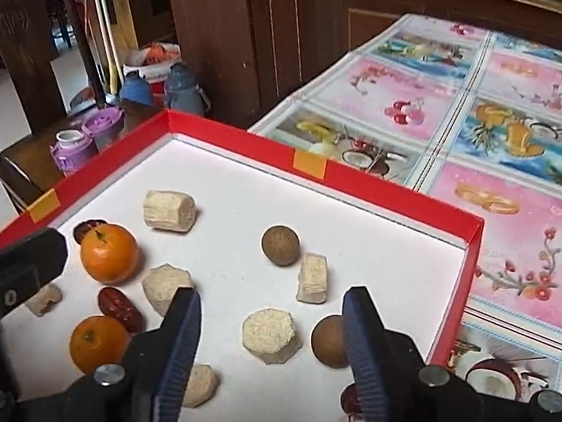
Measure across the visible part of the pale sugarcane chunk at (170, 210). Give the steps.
Physical size ≈ 3.4 cm
Endpoints: (143, 206), (196, 215)
Apparent size = sqrt((196 - 143)^2 + (215 - 206)^2) = 54 px
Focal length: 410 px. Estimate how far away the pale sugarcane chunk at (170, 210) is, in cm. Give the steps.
Distance = focal length * physical size / apparent size = 410 * 3.4 / 54 = 25.8 cm
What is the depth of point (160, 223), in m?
0.247
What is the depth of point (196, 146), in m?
0.329
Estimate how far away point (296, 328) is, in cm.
20.5
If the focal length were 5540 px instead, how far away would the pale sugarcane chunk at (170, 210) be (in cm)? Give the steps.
Distance = focal length * physical size / apparent size = 5540 * 3.4 / 54 = 348.8 cm
